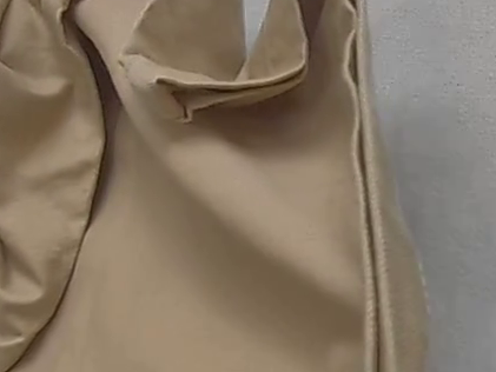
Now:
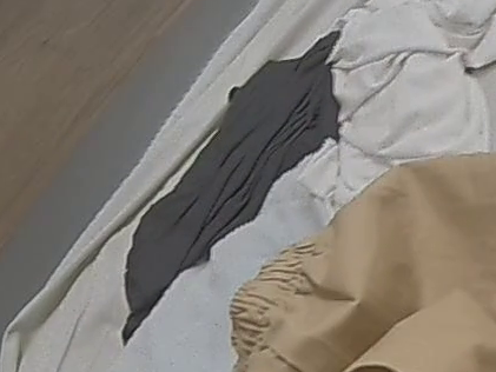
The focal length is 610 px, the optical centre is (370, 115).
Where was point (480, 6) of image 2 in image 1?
out of view
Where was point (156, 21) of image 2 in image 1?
out of view
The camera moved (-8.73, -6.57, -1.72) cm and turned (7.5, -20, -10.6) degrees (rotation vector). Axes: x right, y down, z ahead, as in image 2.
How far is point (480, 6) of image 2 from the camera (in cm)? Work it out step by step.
Match in image 1: out of view, so can't triangulate
Depth by eye ≈ 47.9 cm
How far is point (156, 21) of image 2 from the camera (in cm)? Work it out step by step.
Match in image 1: out of view, so can't triangulate
Depth by eye ≈ 98.3 cm
